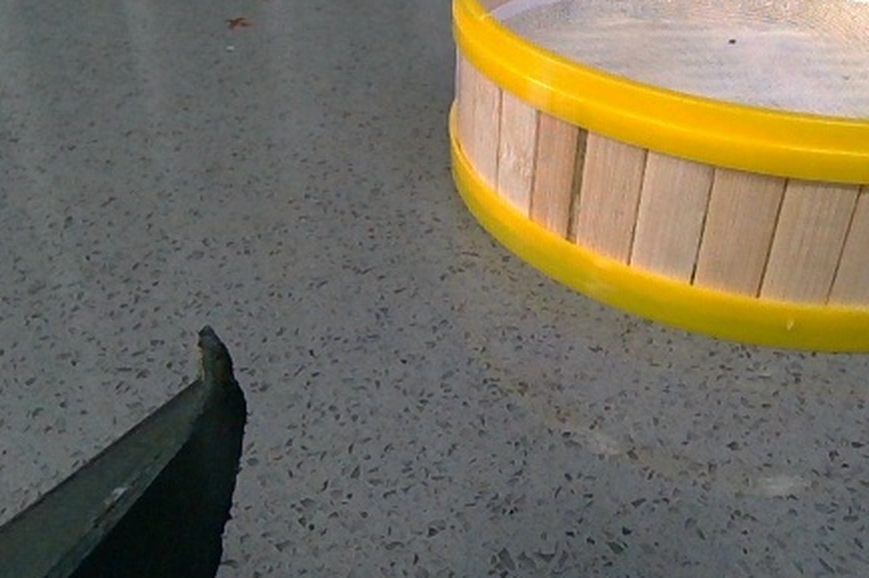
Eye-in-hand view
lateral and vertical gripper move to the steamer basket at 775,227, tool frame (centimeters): 6 right and 3 down
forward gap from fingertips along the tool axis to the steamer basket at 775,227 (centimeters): 10
